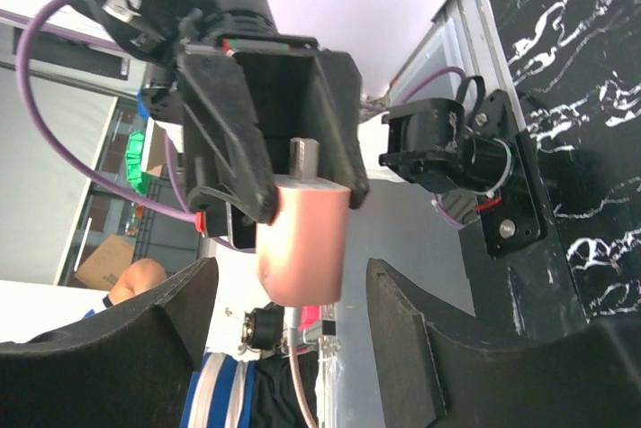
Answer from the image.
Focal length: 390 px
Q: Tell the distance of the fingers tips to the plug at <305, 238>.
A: 2.5 cm
